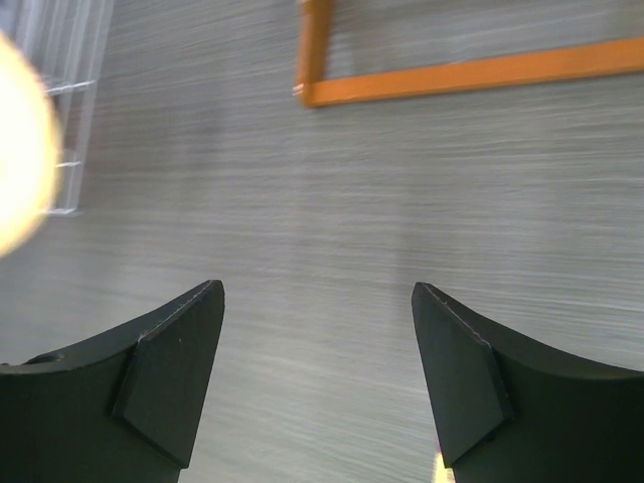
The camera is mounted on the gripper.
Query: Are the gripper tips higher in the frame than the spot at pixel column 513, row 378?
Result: yes
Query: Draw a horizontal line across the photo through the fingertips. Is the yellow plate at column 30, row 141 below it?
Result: no
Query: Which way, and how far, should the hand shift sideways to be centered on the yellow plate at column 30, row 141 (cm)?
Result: left 20.4
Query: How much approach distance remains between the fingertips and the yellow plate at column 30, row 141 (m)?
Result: 0.147
